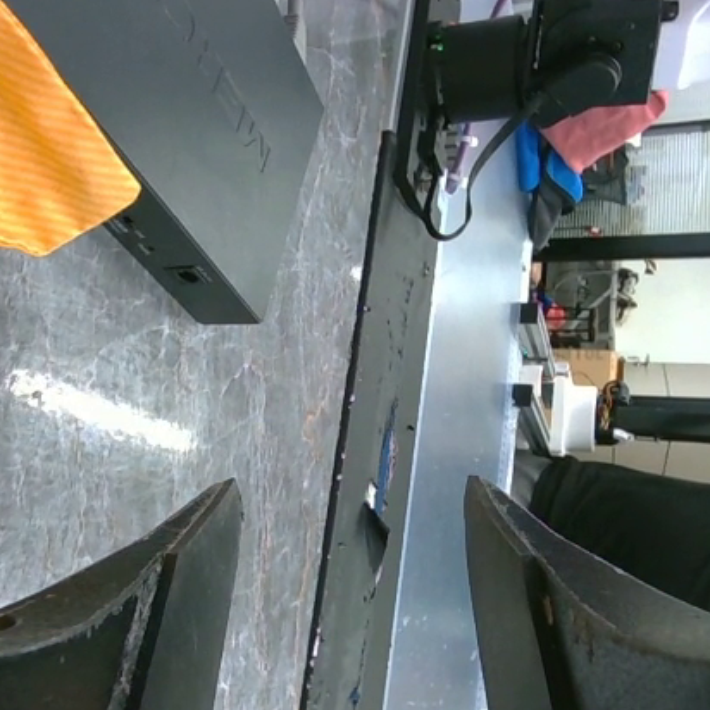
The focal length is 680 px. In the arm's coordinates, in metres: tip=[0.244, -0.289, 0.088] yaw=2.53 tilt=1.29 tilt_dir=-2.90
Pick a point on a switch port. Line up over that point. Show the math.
Switch port: at (190, 276)
Where the gripper would land: (65, 472)
Error right in the image ≈ 0.039 m
Error up in the image ≈ 0.056 m
Image right, in the arm's axes = (cos(yaw), sin(yaw)) = (cos(2.53), sin(2.53)) = (-0.819, 0.574)
Image up, in the arm's axes = (-sin(yaw), cos(yaw)) = (-0.574, -0.819)
Move = error right × image right + error up × image up = 0.039 × (-0.819, 0.574) + 0.056 × (-0.574, -0.819) = (-0.064, -0.023) m
New position = tip + move = (0.244, -0.289) + (-0.064, -0.023) = (0.180, -0.312) m
Distance to move = √((-0.064)² + (-0.023)²) = 0.068 m
Lined up before moving (within 0.02 m)? 0.068 ≥ 0.02, so no
